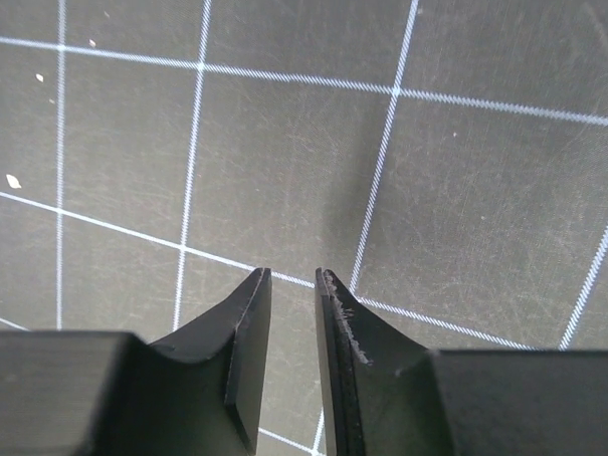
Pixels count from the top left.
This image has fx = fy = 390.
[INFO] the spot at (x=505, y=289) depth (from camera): 7in
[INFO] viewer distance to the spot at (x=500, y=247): 7in
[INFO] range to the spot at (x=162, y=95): 9in
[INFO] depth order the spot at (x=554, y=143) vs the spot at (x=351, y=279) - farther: the spot at (x=351, y=279)
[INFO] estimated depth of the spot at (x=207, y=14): 8in
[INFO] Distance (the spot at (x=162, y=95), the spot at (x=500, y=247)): 8in
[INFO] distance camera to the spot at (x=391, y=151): 8in
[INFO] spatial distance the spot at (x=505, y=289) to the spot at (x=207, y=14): 8in
